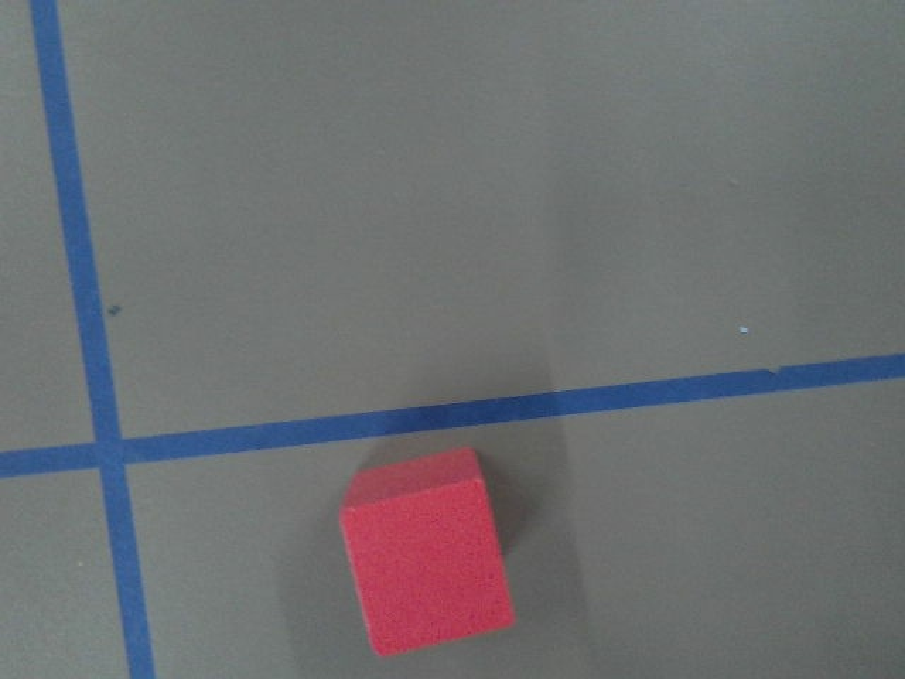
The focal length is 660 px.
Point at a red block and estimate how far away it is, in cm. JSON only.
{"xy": [422, 545], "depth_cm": 21.2}
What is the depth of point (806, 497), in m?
0.270
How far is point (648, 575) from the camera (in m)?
0.268
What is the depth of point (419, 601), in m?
0.212
